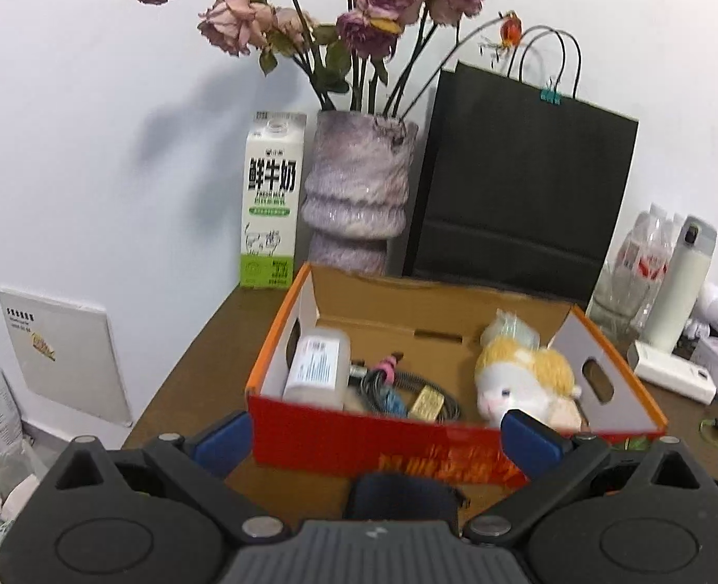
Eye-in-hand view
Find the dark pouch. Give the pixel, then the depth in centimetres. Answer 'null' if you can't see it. (401, 495), 21.9 cm
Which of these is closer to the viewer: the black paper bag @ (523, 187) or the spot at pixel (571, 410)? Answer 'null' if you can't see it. The spot at pixel (571, 410)
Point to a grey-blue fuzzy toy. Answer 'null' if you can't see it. null
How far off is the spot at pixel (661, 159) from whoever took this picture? 48.1 cm
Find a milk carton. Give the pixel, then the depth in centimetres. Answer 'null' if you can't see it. (271, 202), 47.4 cm
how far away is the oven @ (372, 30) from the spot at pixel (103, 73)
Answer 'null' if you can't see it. null
